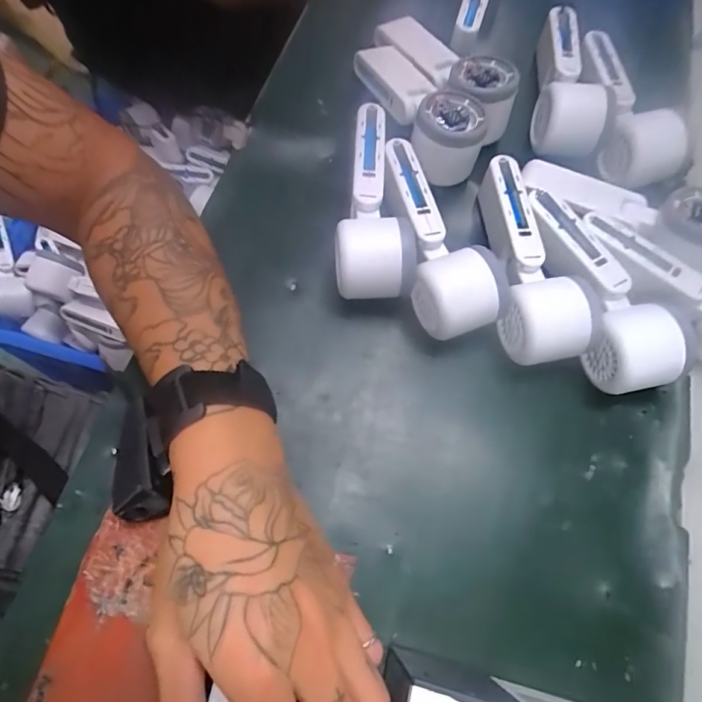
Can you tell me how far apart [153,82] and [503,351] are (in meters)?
0.648

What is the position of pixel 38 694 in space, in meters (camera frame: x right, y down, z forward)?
(-0.155, 0.171, 0.239)

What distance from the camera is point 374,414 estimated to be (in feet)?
1.142

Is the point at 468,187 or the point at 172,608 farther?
the point at 468,187

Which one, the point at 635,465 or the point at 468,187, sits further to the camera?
the point at 468,187

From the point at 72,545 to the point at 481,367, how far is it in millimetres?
298

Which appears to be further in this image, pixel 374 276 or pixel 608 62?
pixel 608 62

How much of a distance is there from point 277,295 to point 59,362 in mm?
444

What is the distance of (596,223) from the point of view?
363 mm

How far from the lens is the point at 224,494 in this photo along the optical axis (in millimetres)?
230

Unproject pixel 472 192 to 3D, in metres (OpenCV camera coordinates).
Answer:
(0.107, -0.139, 0.422)

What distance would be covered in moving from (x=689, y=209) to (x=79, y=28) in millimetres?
774

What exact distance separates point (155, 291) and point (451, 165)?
25.5cm

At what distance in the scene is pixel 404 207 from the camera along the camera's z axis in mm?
361

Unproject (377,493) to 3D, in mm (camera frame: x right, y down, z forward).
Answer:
(18, 98, 329)

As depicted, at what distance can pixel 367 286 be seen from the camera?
0.364 meters

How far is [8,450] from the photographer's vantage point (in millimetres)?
412

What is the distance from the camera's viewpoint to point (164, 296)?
0.938 feet

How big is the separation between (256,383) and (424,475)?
0.448 ft

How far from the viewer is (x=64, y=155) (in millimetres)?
295

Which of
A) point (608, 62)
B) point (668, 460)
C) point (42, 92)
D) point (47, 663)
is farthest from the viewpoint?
point (608, 62)

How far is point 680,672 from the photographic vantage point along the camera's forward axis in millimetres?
294

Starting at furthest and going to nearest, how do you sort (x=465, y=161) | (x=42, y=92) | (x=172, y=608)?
(x=465, y=161)
(x=42, y=92)
(x=172, y=608)
